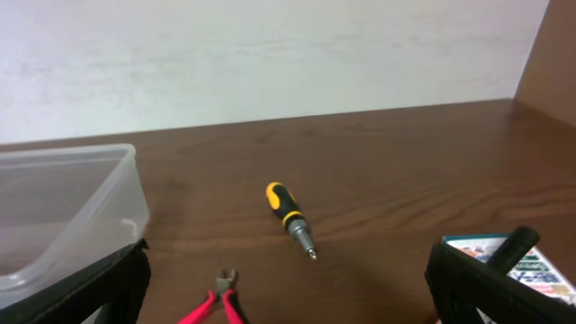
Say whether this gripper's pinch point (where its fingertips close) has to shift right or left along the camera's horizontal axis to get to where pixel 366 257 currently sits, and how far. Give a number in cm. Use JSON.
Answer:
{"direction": "right", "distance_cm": 8.3}

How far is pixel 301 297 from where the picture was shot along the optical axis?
0.263 metres

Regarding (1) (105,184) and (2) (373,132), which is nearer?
(1) (105,184)

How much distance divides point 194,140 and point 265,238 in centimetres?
29.8

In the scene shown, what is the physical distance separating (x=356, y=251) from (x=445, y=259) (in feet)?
0.754

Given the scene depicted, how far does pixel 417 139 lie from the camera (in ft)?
1.644

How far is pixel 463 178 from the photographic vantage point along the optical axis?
396 mm

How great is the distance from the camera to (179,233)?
1.131 ft

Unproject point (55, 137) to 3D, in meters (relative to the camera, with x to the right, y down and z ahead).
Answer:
(-0.471, -0.048, 0.592)

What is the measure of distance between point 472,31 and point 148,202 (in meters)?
0.637

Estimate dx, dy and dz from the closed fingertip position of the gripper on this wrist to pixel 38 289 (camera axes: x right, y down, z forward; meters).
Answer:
(-0.171, 0.054, 0.105)

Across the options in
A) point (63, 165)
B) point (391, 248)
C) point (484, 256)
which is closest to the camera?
point (484, 256)

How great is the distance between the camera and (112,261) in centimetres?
7.9

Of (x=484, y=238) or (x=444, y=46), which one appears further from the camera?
(x=444, y=46)

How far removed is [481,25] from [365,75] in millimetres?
229

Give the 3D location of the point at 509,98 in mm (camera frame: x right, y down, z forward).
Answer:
(488, -135, 628)

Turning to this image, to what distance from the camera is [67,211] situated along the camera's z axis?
367 millimetres

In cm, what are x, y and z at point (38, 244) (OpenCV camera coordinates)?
(-29.4, 9.9, 34.4)

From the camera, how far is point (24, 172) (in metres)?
0.336

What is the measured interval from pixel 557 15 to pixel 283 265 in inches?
25.68

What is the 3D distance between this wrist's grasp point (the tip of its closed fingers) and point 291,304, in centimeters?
18.8

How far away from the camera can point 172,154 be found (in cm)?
51.5

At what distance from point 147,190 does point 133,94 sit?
0.779 ft

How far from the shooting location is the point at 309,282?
0.908 ft

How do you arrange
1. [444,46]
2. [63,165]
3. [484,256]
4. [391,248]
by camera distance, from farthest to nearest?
[444,46] > [63,165] > [391,248] > [484,256]

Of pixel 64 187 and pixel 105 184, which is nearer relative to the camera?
pixel 105 184

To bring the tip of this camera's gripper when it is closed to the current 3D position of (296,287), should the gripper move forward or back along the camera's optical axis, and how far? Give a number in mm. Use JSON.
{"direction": "forward", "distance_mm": 178}
